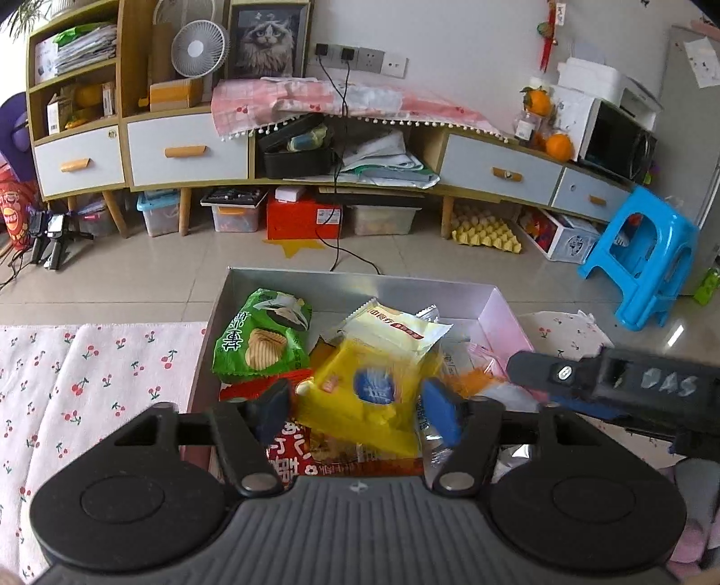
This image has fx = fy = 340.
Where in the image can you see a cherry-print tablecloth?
(x=90, y=383)
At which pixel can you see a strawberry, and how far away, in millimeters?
I can't see the strawberry here.
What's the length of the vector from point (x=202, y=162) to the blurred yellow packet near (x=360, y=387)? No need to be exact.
I get 880 mm.
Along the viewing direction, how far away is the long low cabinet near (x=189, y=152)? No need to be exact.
Around 748 mm.
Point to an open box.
(x=360, y=281)
